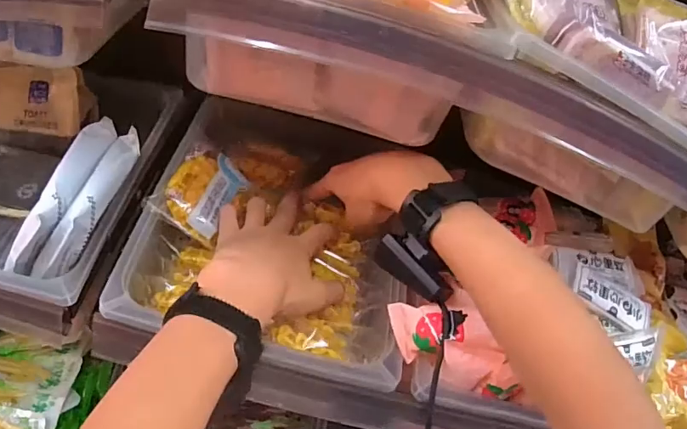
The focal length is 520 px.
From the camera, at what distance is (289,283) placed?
0.389m

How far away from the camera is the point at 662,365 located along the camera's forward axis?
17.07 inches

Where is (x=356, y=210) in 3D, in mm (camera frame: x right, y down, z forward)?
(12, -4, 470)

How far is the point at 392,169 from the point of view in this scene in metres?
0.427

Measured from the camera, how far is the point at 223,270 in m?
0.346

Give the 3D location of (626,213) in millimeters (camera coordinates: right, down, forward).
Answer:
(258, -12, 425)

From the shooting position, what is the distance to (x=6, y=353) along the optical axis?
607mm

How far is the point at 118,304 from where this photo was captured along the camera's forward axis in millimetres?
373

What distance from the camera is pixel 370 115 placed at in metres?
0.399

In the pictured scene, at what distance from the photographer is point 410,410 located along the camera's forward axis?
15.46 inches

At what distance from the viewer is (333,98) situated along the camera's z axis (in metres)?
0.394
